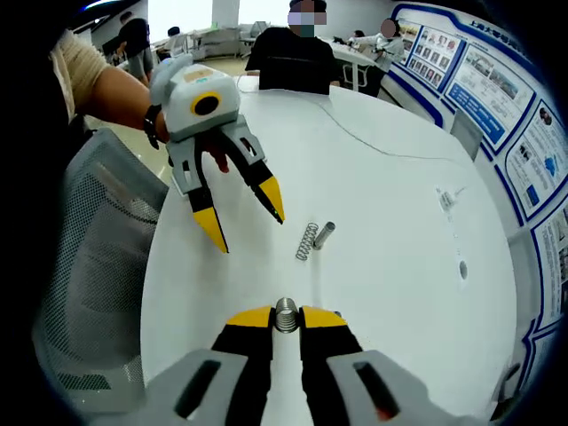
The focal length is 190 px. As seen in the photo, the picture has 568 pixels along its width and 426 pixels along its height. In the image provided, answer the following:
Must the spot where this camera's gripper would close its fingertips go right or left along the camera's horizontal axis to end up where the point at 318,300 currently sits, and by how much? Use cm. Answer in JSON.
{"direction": "right", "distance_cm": 3.4}

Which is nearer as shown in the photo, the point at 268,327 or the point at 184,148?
the point at 268,327

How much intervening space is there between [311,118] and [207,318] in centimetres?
45.2

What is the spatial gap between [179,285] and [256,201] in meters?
0.162

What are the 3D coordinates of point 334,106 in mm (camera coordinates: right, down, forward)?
(134, -328, 460)

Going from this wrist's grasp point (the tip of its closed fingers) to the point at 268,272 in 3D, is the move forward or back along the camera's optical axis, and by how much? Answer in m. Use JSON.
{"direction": "forward", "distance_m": 0.102}

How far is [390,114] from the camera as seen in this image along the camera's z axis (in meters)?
0.522

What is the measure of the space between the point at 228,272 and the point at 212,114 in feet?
0.592

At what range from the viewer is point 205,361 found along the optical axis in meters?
0.047

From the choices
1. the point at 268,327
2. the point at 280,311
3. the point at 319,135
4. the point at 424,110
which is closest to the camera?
the point at 268,327

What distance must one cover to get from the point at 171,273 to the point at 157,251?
0.042m

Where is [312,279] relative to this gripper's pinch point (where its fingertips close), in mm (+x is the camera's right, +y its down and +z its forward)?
(28, 13, 105)

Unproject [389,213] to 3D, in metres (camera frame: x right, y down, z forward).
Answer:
(0.180, -0.012, 0.299)

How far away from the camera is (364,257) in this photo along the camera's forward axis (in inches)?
9.99

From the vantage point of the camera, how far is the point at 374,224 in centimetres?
28.4

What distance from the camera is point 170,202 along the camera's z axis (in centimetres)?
25.4

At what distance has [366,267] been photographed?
0.247m

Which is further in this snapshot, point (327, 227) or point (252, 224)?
point (252, 224)

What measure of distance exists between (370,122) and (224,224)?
18.75 inches

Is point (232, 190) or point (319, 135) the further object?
point (319, 135)

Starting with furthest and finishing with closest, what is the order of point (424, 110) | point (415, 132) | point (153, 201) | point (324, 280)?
point (424, 110) > point (415, 132) > point (153, 201) > point (324, 280)

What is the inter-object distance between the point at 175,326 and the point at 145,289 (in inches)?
2.59

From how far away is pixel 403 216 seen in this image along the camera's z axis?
30.3 centimetres

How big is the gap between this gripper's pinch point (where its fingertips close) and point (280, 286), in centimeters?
9.9

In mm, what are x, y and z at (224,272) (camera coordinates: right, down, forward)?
(-79, 64, 219)

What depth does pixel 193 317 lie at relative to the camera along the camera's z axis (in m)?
0.186

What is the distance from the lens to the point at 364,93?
70.43 inches
